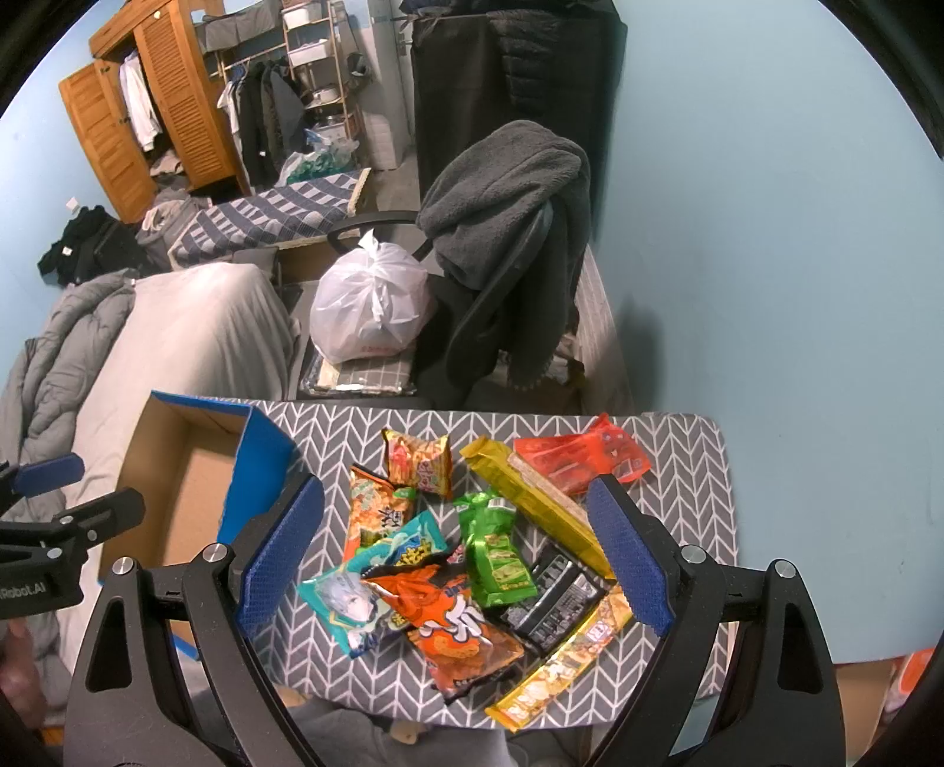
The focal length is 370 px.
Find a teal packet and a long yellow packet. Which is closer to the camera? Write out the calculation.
Teal packet: at (359, 597), depth: about 30.4 cm
Long yellow packet: at (532, 502), depth: about 35.5 cm
Compare the depths: 30.4 < 35.5
Answer: teal packet
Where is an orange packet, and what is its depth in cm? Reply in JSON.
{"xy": [453, 626], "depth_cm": 25.5}
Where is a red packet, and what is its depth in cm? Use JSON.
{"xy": [577, 457], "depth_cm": 39.9}
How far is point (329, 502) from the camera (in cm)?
42.1
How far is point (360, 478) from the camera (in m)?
0.378
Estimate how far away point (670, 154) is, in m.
0.472
